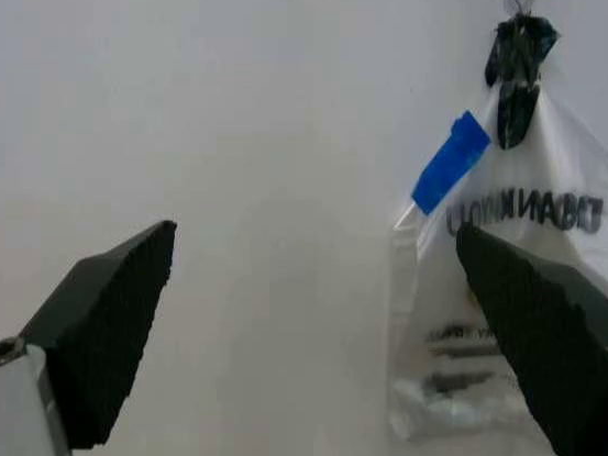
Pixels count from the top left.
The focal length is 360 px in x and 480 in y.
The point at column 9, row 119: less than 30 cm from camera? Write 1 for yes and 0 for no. 0
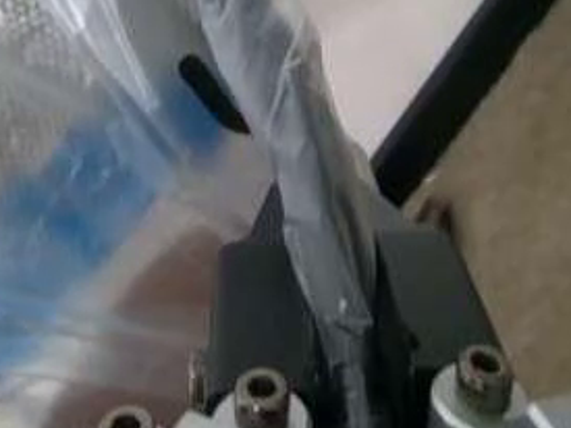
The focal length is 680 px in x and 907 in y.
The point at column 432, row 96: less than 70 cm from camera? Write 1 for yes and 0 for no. 1
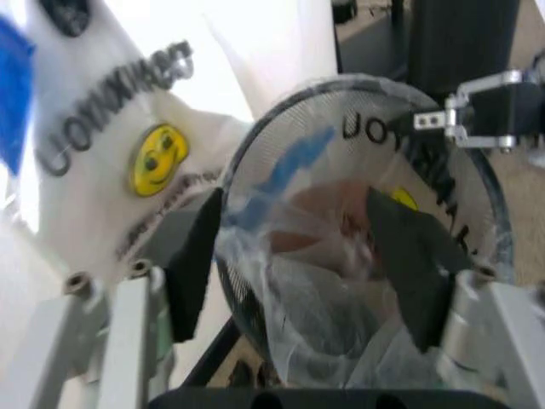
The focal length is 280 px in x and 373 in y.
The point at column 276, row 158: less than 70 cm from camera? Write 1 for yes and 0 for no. 1
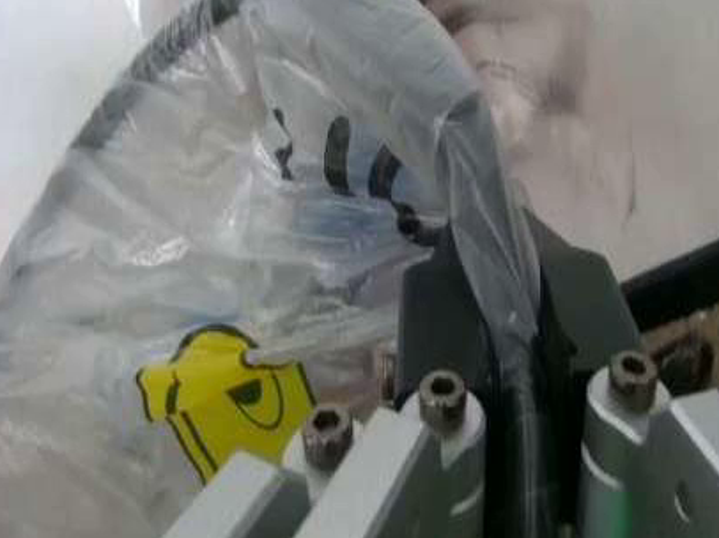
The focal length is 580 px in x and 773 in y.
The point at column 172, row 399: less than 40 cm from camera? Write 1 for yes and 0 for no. 1
